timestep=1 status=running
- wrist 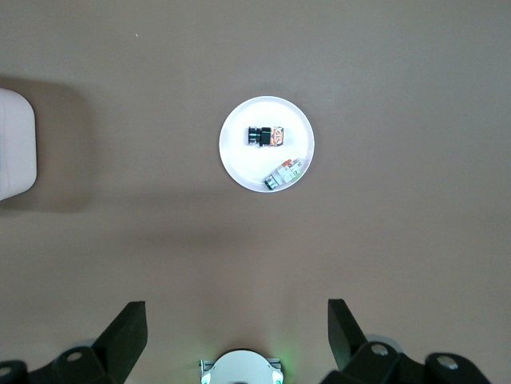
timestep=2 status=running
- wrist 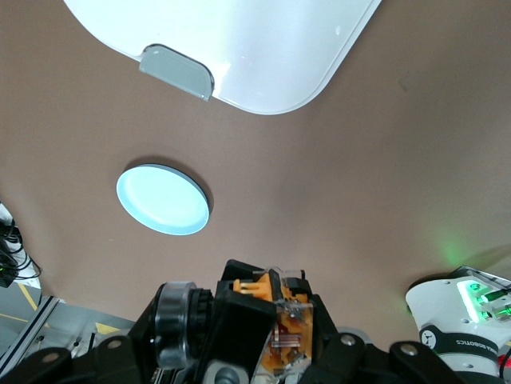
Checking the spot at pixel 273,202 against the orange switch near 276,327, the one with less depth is the orange switch near 276,327.
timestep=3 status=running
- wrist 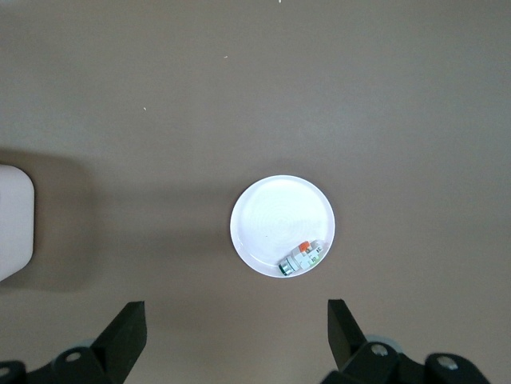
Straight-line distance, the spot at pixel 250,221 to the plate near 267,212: 4 centimetres.
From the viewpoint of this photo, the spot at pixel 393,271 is 57 centimetres away.
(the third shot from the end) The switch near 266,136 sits 59 centimetres from the camera.
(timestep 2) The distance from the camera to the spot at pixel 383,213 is 55 centimetres.
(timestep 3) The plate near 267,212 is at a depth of 55 centimetres.
